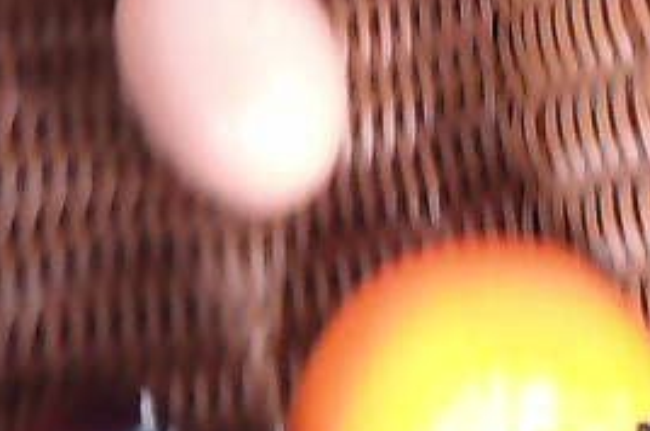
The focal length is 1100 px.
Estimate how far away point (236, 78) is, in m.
0.210
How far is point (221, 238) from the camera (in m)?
0.248
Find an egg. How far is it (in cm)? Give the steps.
Pixel: (229, 44)
Opposite edges: (137, 114), (327, 19)
Apparent size = sqrt((327 - 137)^2 + (114 - 19)^2) = 212 px
True size: about 4.2 cm
Depth = focal length * true size / apparent size = 1100 * 4.2 / 212 = 21.8 cm
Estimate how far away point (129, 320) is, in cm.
24.0
